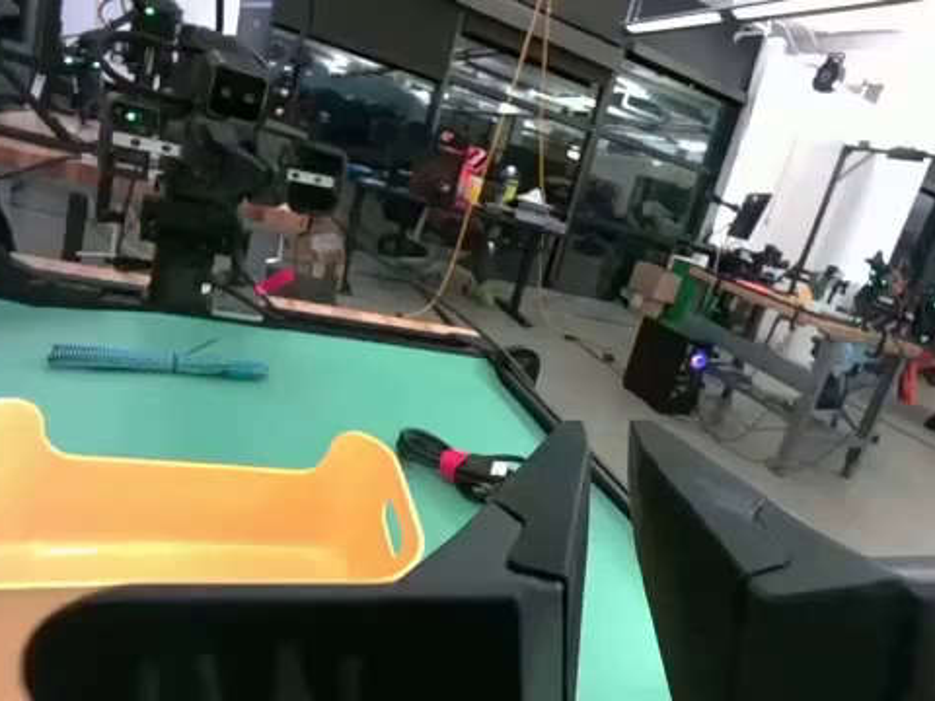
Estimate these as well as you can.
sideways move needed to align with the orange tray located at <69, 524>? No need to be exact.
27 centimeters to the left

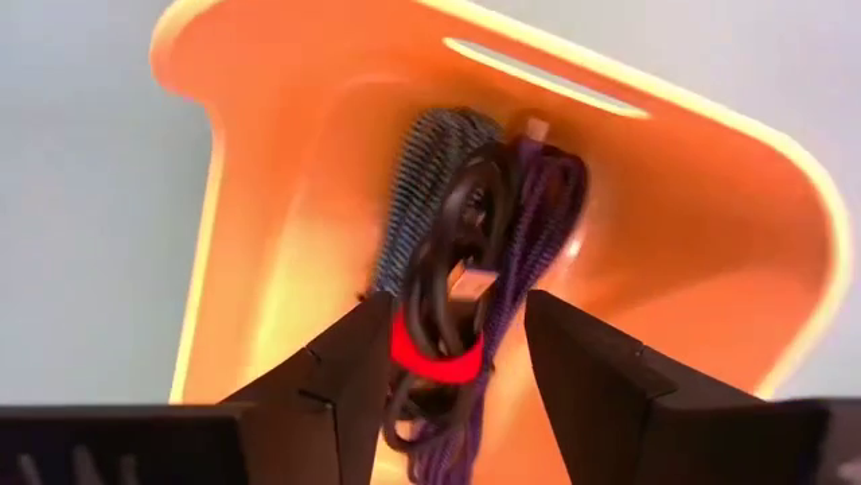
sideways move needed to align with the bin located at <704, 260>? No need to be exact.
7 centimeters to the right

